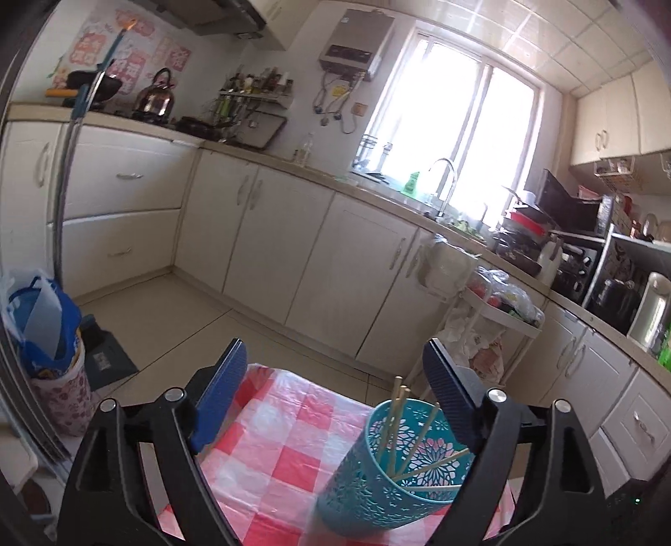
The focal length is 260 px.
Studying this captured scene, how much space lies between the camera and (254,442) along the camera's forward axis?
0.908ft

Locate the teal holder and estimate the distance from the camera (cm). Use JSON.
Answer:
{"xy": [389, 482], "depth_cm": 14.1}

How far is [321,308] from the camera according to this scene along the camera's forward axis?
117.4 centimetres

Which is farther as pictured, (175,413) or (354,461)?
(354,461)

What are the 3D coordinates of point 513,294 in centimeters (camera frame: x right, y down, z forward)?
(61.6, 7.2, 72.4)

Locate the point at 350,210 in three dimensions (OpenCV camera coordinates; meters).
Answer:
(0.069, -0.259, 1.045)

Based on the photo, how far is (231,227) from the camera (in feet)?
3.82

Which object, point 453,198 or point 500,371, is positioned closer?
point 500,371

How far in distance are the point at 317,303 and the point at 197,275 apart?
2.282ft

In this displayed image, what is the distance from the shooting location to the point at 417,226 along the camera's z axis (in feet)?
3.29

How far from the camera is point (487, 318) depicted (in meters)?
0.79

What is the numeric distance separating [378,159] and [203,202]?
1091 mm

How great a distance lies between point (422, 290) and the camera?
1052 mm

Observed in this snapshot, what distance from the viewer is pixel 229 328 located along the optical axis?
3.751ft

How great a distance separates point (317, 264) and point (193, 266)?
0.71 meters

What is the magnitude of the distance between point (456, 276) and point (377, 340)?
0.48m

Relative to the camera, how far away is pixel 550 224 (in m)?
1.11

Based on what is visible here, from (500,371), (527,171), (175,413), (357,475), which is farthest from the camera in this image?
(527,171)
